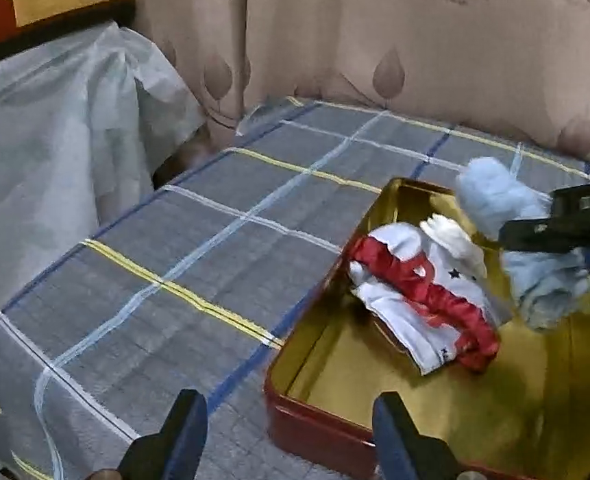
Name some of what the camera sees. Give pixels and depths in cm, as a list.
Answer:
- gold tin (556, 417): 20.6 cm

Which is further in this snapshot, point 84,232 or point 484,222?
point 84,232

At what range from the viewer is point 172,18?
73.4 centimetres

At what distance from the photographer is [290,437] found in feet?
0.627

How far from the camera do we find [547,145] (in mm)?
503

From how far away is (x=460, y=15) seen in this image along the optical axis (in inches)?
18.45

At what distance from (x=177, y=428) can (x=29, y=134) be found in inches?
29.01

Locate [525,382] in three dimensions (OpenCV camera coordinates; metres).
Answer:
(0.151, 0.088, 0.233)

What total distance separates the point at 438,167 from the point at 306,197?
0.170 m

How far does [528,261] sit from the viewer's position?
0.212m

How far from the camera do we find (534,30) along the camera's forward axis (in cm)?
42.2

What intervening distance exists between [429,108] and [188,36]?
47.8 centimetres

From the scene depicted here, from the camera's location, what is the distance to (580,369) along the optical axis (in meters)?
0.210

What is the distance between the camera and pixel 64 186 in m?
0.688

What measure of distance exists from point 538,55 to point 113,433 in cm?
59.1

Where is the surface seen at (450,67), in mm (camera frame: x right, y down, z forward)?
(215, -245, 527)

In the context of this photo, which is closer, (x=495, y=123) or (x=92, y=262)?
(x=92, y=262)

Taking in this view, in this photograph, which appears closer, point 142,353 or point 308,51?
point 142,353
